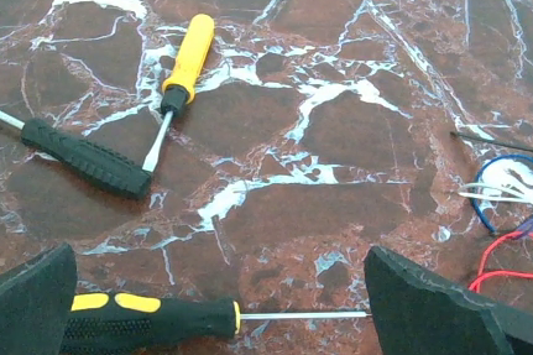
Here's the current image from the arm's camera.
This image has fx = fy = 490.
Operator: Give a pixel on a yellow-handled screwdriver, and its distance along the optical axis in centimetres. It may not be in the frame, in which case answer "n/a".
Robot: (x=184, y=55), 29.1 cm
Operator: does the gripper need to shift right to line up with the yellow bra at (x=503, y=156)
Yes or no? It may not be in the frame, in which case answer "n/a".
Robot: n/a
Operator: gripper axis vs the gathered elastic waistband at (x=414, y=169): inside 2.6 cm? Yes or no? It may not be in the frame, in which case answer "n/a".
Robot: n/a
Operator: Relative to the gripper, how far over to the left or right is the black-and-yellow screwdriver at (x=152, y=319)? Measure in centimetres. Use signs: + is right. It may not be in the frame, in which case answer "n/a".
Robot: -2.2
